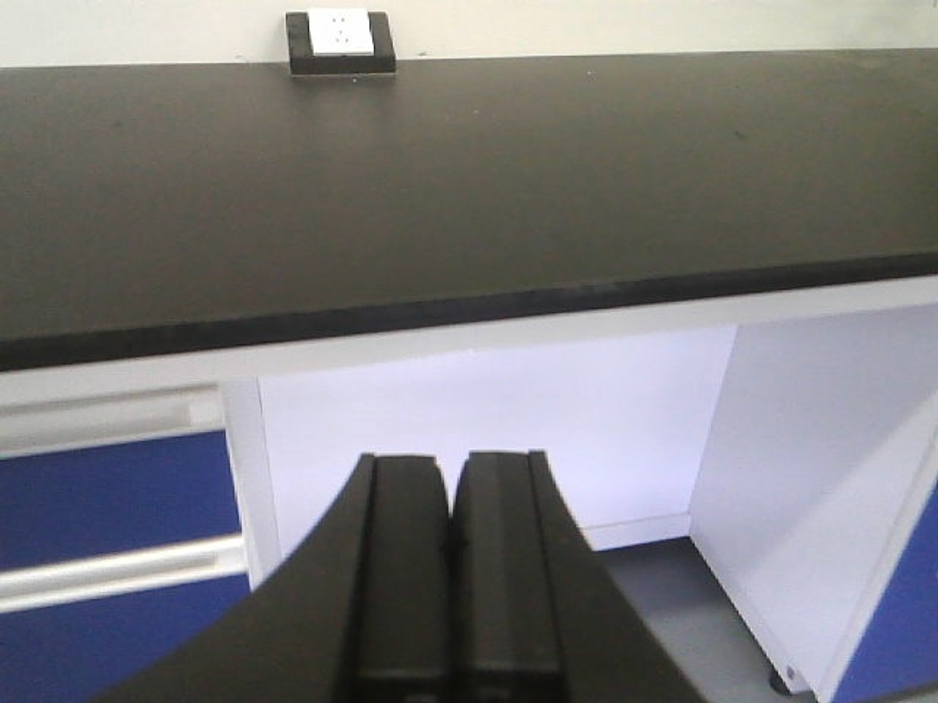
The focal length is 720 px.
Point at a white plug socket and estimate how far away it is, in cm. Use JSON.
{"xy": [340, 32], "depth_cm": 103.5}
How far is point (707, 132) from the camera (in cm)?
82.9
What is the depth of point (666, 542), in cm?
131.9
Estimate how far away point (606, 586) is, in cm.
8.7
